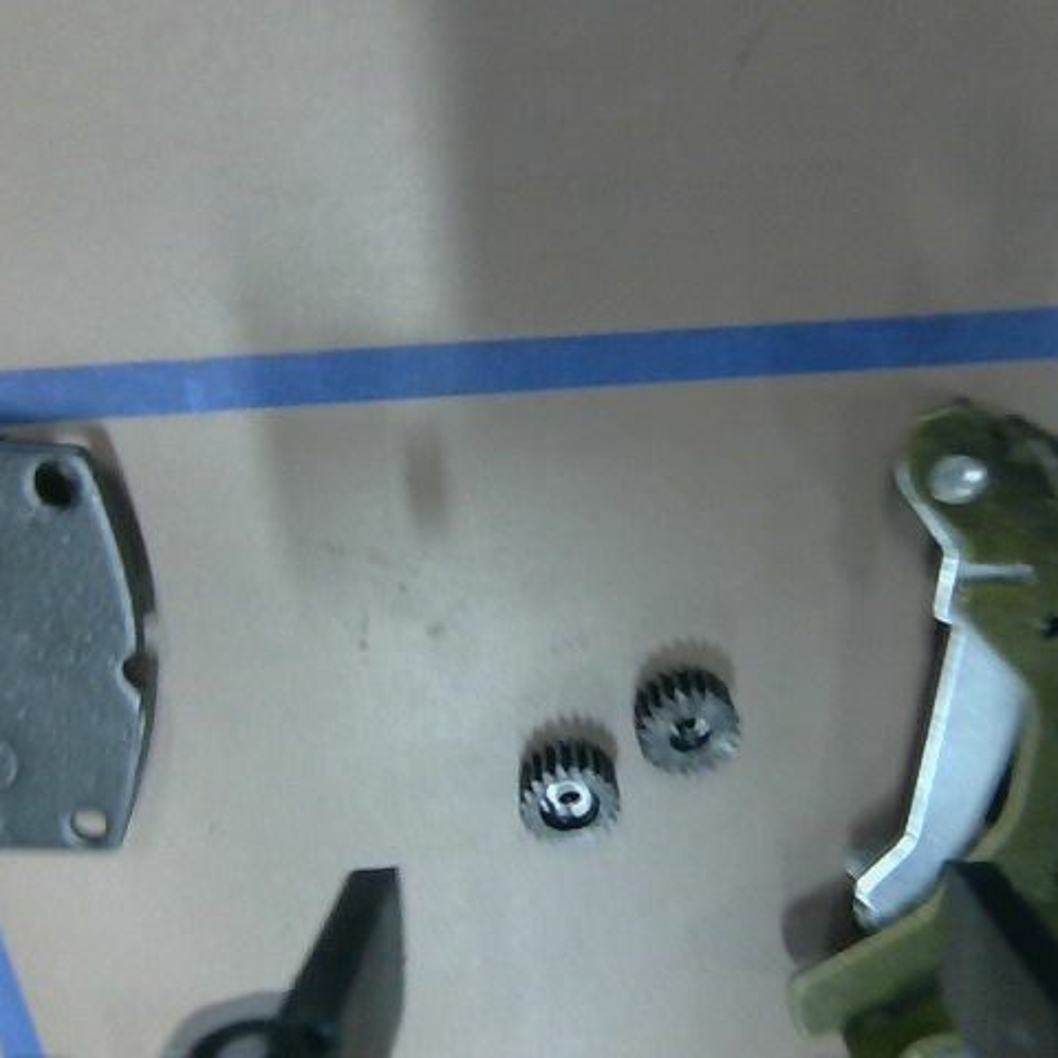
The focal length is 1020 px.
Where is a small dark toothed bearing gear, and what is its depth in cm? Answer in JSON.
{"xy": [686, 717], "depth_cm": 22.2}
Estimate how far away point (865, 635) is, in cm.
22.7
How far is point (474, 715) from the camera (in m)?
0.23
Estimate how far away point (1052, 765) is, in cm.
21.4
